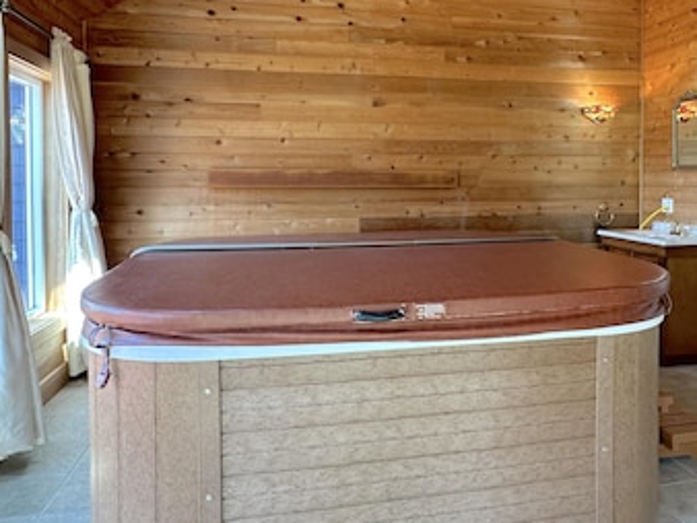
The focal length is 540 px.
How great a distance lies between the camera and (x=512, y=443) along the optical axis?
165 centimetres

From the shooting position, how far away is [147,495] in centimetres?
155

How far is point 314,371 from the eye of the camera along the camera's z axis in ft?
5.04

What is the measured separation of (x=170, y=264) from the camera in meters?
2.20

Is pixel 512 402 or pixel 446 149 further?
pixel 446 149

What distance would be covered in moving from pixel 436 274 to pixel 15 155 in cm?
279

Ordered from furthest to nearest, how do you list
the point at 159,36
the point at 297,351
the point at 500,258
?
the point at 159,36
the point at 500,258
the point at 297,351

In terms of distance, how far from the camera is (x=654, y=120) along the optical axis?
4169mm

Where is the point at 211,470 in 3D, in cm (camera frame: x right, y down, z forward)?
(-35, 53, 154)

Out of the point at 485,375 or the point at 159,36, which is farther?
the point at 159,36

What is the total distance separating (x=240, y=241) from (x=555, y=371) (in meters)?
1.98

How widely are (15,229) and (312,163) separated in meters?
1.93

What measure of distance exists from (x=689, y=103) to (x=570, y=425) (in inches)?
129

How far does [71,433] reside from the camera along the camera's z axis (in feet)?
9.77

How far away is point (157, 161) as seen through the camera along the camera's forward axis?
398cm

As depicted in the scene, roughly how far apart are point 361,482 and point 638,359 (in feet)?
2.99

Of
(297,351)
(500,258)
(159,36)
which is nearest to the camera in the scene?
(297,351)

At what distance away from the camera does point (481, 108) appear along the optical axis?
417 cm

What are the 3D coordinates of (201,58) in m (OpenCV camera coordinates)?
(-1.06, -1.50, 3.86)

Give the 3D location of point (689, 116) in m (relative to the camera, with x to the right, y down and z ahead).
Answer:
(2.57, -1.10, 3.76)

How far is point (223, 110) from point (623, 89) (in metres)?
3.30

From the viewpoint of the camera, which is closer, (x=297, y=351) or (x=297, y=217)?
(x=297, y=351)

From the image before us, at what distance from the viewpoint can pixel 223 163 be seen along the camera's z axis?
4.01m
